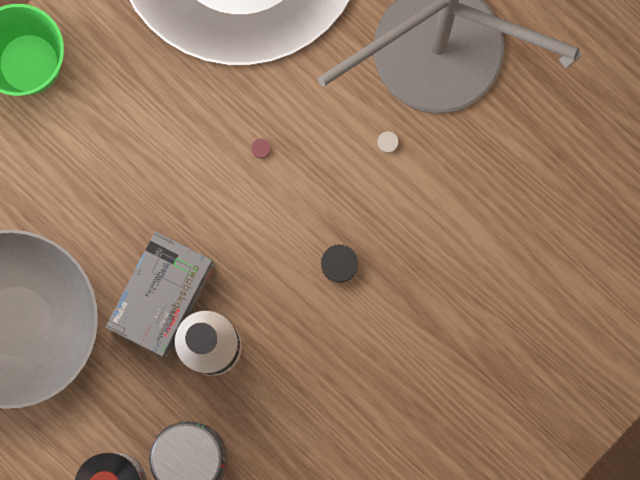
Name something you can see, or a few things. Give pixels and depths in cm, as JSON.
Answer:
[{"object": "cap", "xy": [260, 148], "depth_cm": 288.6}, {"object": "box", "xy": [160, 294], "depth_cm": 281.5}]

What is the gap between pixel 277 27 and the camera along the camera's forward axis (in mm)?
2898

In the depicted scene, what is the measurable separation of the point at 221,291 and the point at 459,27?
0.36m

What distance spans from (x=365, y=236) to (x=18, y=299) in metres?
0.36

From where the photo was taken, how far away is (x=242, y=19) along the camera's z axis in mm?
2904

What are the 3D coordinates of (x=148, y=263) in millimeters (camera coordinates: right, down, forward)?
(-171, 23, 2818)

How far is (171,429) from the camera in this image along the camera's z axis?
9.107 ft

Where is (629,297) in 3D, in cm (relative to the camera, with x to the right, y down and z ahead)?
(31.6, 5.9, 288.6)

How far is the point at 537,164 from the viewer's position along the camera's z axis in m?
2.90

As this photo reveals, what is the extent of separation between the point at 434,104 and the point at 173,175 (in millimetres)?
277

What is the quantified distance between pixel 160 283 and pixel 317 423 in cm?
22.2

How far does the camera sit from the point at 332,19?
2.89 metres

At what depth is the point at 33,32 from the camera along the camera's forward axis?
2.89 metres

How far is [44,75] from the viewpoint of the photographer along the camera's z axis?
290.3 cm

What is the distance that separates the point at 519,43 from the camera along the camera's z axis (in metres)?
2.91
